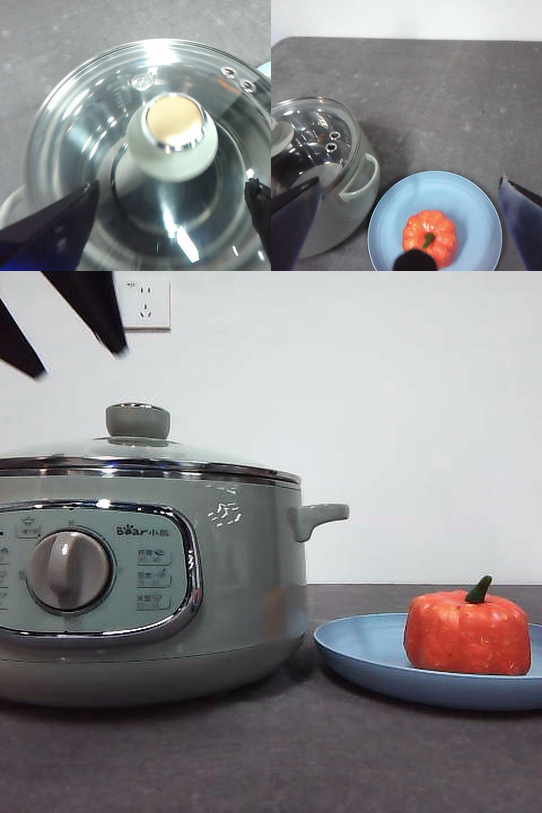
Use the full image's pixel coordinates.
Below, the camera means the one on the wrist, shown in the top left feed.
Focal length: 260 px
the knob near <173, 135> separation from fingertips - 4.8 centimeters
